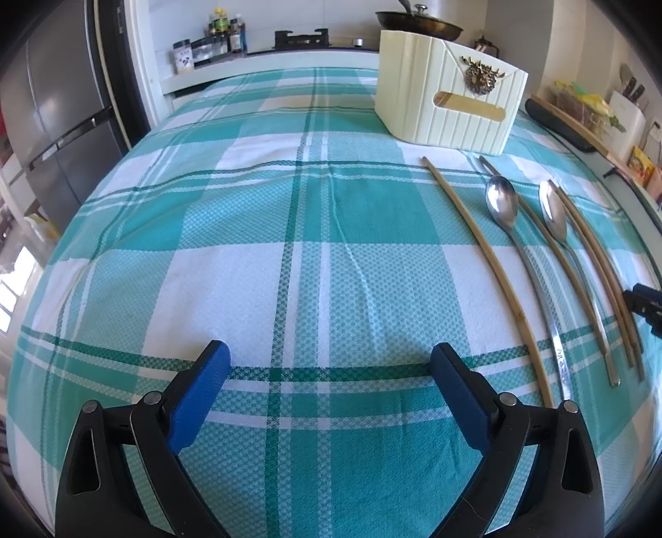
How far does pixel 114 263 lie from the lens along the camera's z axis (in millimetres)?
141

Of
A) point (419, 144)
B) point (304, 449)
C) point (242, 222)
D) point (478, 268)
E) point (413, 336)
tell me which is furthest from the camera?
point (419, 144)

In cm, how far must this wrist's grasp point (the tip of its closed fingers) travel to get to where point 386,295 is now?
3.8

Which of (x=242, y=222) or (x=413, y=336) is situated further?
(x=242, y=222)

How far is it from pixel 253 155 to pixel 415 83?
0.172 meters

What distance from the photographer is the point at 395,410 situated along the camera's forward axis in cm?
9.7

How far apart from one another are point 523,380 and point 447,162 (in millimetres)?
206

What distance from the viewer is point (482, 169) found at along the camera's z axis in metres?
0.216

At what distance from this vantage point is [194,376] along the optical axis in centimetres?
7.9

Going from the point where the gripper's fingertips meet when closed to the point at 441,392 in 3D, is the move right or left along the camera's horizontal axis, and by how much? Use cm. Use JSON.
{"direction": "right", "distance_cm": 4.8}

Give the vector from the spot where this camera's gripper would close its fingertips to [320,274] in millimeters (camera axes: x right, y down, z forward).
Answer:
(-4, -35, 8)

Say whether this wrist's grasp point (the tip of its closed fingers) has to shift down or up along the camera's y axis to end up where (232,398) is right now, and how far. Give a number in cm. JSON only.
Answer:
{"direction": "down", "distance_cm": 2.1}

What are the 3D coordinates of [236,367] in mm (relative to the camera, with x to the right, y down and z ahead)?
(-43, 43, 108)

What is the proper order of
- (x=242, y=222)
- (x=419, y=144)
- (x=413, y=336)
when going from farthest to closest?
(x=419, y=144)
(x=242, y=222)
(x=413, y=336)

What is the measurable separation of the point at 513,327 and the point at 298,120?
0.993 ft

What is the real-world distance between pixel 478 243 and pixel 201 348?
0.182m

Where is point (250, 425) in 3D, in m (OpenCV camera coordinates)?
(-0.034, 0.065, 0.092)

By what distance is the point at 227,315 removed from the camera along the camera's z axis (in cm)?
12.3

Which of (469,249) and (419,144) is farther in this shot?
(419,144)

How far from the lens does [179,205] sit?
0.580 feet

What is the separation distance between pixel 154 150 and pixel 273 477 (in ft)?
1.189

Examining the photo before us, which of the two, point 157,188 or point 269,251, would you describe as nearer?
point 269,251

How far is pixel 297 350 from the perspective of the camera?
114 millimetres

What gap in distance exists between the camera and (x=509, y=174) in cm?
22.1

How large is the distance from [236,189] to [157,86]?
66.8 centimetres

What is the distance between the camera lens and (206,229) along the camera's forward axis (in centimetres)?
15.9

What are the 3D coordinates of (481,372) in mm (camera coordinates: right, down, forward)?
(76, 49, 104)
